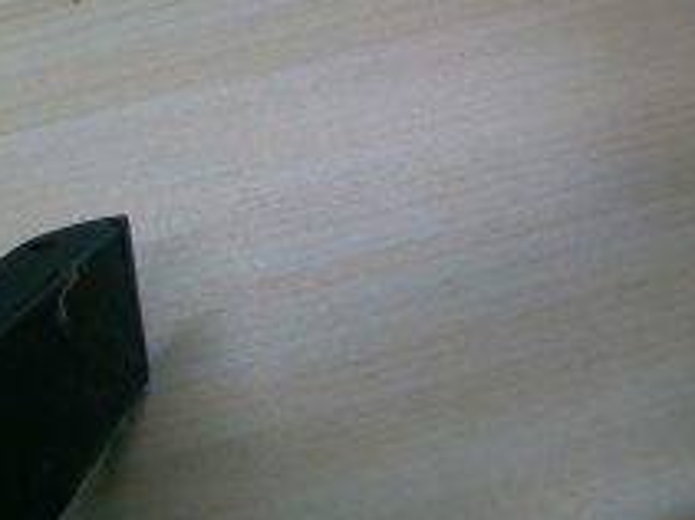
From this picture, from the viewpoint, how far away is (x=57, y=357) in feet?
0.24

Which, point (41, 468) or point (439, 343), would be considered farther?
point (439, 343)

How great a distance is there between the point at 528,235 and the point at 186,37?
0.07m

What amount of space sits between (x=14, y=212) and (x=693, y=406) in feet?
0.33

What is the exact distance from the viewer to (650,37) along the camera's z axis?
0.11 m

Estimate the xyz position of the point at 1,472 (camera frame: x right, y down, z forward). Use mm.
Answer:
(-29, 18, 66)

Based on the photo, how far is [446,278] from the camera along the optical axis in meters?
0.10

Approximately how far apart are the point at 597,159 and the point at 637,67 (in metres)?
0.02

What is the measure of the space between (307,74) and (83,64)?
0.123ft

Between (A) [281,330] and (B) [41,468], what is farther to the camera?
(A) [281,330]

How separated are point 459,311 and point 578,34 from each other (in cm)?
5.3

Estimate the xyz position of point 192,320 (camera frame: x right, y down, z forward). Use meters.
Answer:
(-0.021, 0.008, 0.101)

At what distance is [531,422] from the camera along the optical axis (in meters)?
0.09

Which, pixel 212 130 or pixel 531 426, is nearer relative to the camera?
pixel 531 426

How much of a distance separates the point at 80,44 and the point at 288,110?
39 mm

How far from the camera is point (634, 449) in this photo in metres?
0.09

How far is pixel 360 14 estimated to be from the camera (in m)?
0.12

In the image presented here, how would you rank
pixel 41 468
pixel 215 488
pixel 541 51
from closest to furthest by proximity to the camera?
pixel 41 468 < pixel 215 488 < pixel 541 51

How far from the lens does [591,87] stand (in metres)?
0.11

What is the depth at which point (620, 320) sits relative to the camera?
0.09 meters

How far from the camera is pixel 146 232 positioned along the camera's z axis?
10.7 centimetres

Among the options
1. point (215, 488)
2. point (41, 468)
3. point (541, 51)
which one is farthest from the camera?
point (541, 51)

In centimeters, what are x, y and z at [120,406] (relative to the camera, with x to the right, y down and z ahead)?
(-2.5, 1.6, 8.5)
